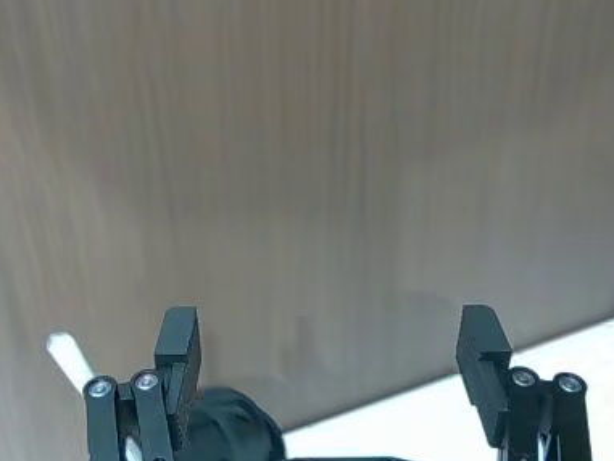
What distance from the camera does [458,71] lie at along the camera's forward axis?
373mm

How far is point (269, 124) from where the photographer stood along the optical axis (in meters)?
0.341

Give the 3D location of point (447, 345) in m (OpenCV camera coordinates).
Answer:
(0.103, 0.084, 0.469)

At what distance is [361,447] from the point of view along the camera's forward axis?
46.0cm

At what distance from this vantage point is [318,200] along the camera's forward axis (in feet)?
1.218

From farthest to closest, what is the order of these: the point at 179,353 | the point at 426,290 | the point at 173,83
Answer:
the point at 426,290 → the point at 173,83 → the point at 179,353

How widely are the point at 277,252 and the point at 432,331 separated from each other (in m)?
0.145

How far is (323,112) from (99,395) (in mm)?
227

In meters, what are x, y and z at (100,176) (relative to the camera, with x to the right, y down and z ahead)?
(-0.104, -0.027, 0.317)

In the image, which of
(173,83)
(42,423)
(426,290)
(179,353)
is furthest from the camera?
(426,290)

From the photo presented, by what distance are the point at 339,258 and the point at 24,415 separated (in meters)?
0.199

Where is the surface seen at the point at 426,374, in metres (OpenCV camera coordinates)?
(0.089, 0.107, 0.477)

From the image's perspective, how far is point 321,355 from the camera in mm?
422

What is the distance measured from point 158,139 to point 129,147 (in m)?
0.015

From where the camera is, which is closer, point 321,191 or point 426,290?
point 321,191

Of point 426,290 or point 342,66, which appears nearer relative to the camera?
point 342,66

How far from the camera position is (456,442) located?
0.466 metres

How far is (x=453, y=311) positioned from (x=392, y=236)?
0.088 metres

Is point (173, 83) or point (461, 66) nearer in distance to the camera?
point (173, 83)

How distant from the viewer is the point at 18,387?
346 millimetres

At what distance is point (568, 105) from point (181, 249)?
26.6 cm

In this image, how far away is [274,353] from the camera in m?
0.406

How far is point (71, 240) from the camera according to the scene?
324 millimetres
